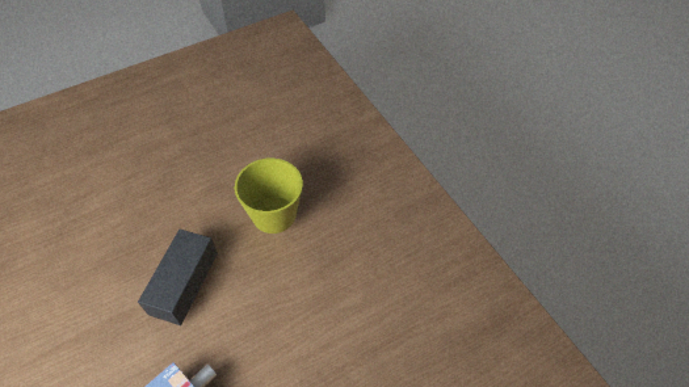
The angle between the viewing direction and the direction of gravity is 35°.
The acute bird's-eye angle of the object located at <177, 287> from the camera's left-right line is 73°.
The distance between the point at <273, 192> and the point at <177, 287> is 0.202 m.
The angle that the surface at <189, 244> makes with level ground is 0°.
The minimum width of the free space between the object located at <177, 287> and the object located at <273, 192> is 0.058 m.
